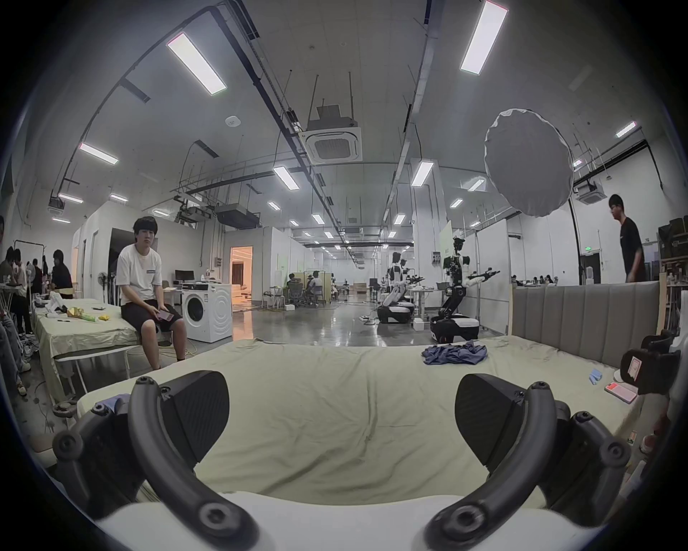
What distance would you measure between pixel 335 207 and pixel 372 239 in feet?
7.514

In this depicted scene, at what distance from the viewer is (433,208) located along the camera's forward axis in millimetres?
6258

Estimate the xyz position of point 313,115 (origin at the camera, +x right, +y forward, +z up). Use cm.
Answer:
(-82.6, 432.0, 433.7)

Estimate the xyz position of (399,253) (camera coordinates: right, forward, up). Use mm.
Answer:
(1272, 4552, 523)

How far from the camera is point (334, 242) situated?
27.935 feet

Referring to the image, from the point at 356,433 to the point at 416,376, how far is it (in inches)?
17.13

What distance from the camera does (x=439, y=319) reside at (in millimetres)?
2764

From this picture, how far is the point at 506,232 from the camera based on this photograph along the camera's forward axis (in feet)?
7.658

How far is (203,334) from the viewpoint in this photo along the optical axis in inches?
92.68

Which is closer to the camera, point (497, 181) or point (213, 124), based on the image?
point (497, 181)

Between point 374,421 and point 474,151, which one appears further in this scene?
point 474,151

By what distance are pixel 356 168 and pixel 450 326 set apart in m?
6.680

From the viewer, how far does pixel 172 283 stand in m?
5.554

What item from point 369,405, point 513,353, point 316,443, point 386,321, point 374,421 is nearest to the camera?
point 316,443

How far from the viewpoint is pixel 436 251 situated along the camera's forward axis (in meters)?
6.136

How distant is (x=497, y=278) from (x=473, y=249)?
986 millimetres

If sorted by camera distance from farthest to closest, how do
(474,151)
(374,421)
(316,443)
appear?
1. (474,151)
2. (374,421)
3. (316,443)

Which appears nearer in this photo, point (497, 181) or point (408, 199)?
point (497, 181)

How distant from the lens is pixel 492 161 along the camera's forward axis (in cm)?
121.9

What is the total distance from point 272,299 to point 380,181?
6.300 m

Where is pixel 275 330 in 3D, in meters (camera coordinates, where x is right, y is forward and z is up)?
(-1.321, 3.706, -1.045)

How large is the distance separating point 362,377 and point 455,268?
2.509 m

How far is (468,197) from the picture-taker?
772.0 cm
